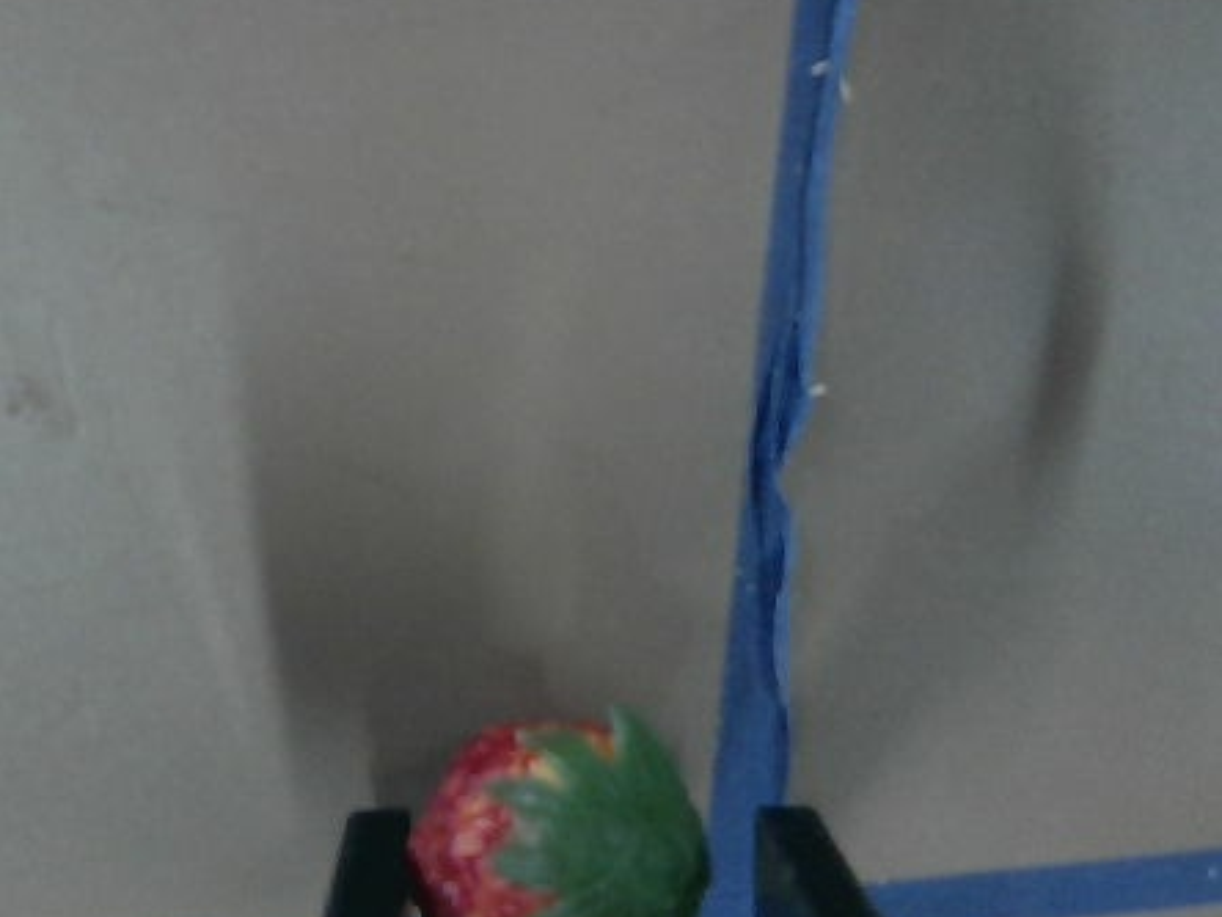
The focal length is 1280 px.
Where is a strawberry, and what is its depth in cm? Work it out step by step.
Position in the image: (557, 849)
Edge pixels: (415, 884), (704, 848)
Span in the image = √((704 - 415)² + (884 - 848)²) = 291 px
True span ≈ 3.3 cm
Depth = focal length · true span / span in the image = 1280 · 3.3 / 291 = 14.5 cm
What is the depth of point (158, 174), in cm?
13.0
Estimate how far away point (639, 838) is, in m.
0.142
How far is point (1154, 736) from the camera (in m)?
0.178
